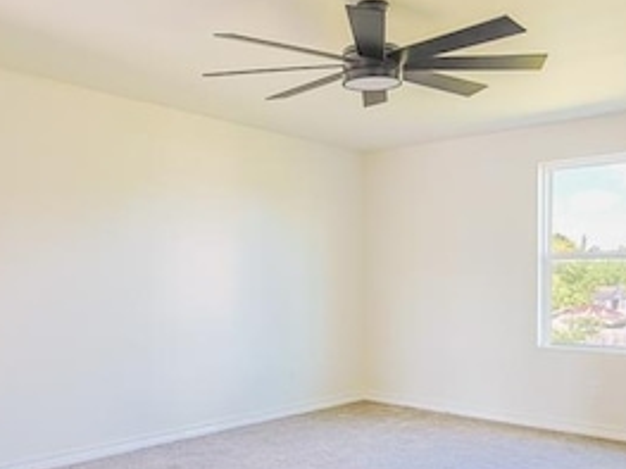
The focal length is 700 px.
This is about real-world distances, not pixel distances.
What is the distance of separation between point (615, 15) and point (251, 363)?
376 cm

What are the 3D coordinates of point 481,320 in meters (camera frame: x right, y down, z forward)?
(1.48, 0.76, 5.96)

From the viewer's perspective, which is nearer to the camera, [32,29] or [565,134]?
[32,29]

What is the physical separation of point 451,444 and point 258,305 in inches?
76.7

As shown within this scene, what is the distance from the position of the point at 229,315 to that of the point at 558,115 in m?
3.01

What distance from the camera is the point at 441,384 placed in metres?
6.20

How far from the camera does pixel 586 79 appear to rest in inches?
172

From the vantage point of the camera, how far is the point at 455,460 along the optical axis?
4.55 metres

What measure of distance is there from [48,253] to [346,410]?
9.81 feet

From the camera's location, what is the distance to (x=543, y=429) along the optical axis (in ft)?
17.8

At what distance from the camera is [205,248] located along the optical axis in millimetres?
5486

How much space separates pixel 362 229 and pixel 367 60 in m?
3.76

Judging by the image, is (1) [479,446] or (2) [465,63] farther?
(1) [479,446]

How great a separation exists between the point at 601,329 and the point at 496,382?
99cm

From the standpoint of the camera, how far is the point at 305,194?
634cm

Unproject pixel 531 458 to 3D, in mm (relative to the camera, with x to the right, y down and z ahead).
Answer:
(1494, 1526, 4571)

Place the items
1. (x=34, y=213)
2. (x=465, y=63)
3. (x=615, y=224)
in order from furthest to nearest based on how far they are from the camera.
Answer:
(x=615, y=224)
(x=34, y=213)
(x=465, y=63)

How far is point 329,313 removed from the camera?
651 centimetres

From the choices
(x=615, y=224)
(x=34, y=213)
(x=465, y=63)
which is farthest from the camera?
(x=615, y=224)

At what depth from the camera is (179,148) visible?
5.35 meters

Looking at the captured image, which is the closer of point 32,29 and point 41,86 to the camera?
point 32,29

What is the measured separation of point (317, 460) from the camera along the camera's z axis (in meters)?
4.56

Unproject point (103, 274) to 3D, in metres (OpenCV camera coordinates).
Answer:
(-1.43, 0.29, 4.83)
